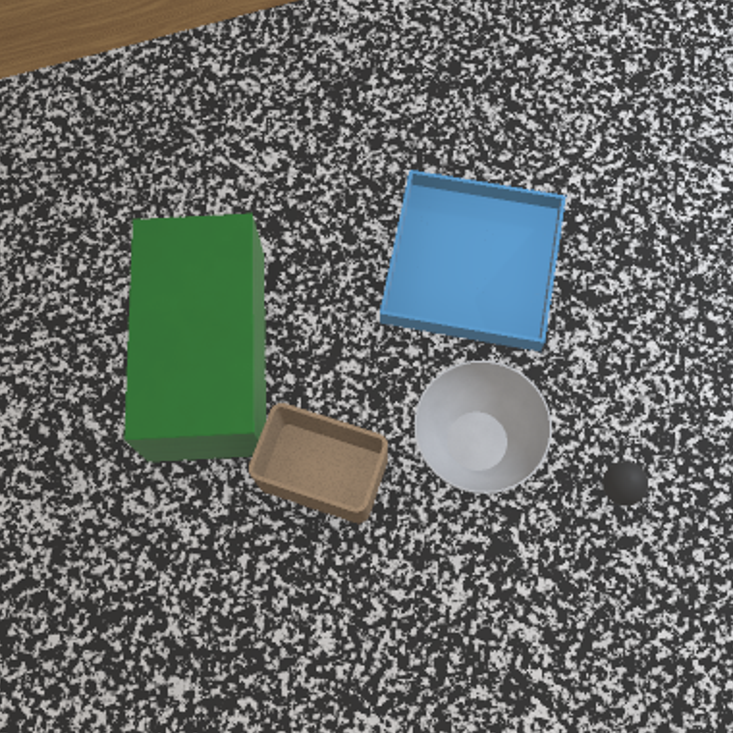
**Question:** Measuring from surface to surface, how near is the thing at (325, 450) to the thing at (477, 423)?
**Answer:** 2.5 centimetres

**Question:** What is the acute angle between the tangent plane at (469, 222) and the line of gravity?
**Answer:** 90 deg

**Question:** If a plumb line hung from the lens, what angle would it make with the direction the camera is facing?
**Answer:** 19 deg

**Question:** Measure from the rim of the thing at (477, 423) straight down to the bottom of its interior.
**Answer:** 5.5 centimetres

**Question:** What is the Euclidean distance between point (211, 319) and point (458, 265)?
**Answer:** 25.4 centimetres

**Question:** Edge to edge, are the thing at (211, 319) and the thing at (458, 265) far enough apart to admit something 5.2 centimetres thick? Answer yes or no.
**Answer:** yes

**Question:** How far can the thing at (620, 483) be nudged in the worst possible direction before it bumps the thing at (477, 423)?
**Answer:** 6.3 centimetres

